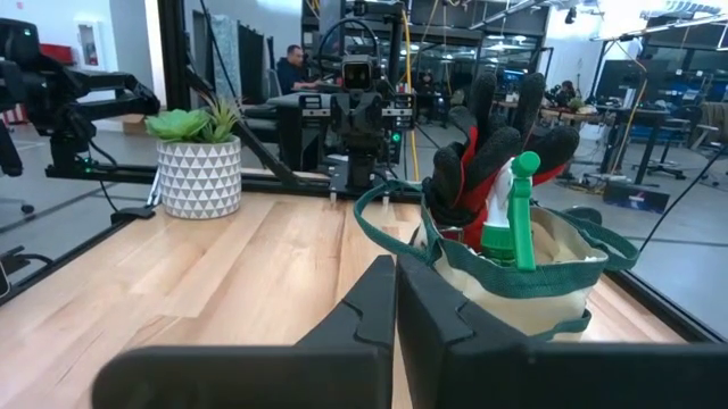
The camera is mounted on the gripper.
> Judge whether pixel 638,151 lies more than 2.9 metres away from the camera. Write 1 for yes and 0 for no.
1
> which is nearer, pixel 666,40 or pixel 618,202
Pixel 618,202.
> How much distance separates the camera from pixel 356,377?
Approximately 0.03 metres.
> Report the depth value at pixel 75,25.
Approximately 4.77 metres.
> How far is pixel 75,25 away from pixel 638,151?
Approximately 7.36 metres.
